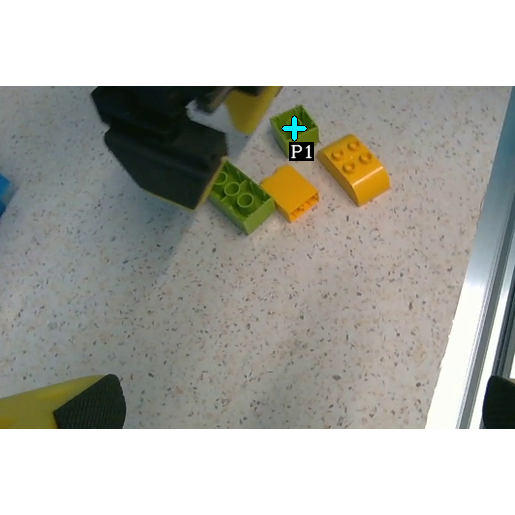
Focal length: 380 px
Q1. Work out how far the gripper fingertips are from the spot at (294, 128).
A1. 28.2 cm

